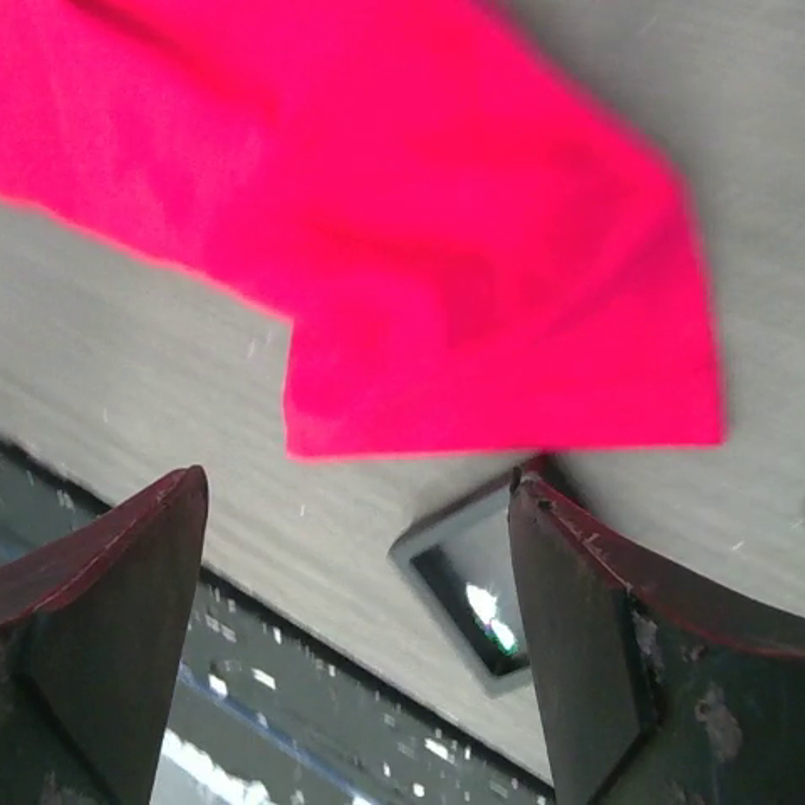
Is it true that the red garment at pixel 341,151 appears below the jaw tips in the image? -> no
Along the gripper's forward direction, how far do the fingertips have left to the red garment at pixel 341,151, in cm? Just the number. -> 14.0
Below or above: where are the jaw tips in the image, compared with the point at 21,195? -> below
